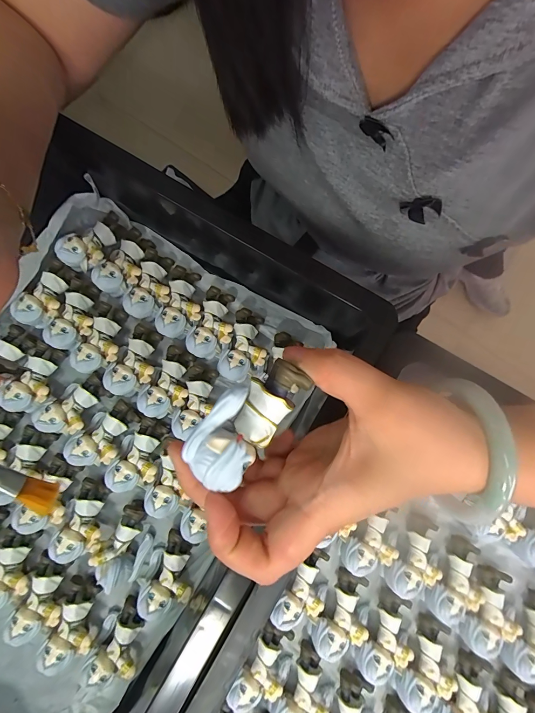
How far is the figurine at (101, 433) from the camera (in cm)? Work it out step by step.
Edges: (69, 464), (132, 407)
Real span ≈ 7.2 cm
Span in pixels = √((132 - 69)² + (464 - 407)²) = 85 px
Focal length ≈ 320 px
Distance from the camera = focal length × real span / span in pixels = 320 × 7.2 / 85 = 27.1 cm
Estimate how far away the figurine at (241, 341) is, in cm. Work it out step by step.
Edges: (251, 311), (226, 381)
Real span ≈ 6.6 cm
Span in pixels = √((251 - 226)² + (381 - 311)²) = 74 px
Distance from the camera = focal length × real span / span in pixels = 320 × 6.6 / 74 = 28.5 cm
